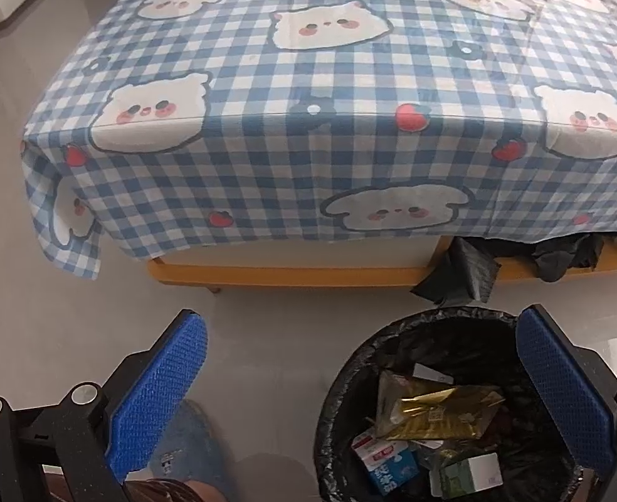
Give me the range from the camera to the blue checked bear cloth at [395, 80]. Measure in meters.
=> 0.251 m
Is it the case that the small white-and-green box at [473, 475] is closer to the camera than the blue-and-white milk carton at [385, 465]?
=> yes
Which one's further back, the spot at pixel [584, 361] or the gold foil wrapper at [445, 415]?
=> the gold foil wrapper at [445, 415]
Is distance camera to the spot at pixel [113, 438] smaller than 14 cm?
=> yes
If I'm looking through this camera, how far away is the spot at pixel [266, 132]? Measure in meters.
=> 0.248 m
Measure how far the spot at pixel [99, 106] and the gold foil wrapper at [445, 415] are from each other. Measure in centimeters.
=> 49.1 cm
